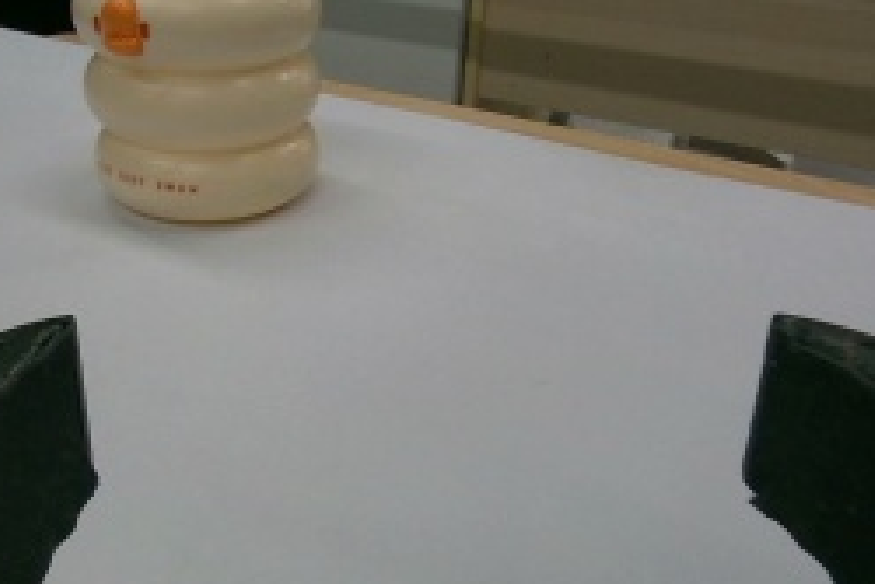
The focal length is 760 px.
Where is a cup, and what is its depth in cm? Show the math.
Pixel: (201, 89)
Edges: (85, 89), (320, 89)
Apparent size = 320 - 85 = 235 px
True size ≈ 9.7 cm
Distance = focal length · true size / apparent size = 760 · 9.7 / 235 = 31.4 cm
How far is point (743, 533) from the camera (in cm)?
18.7
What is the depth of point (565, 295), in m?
0.285
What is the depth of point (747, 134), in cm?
133.2
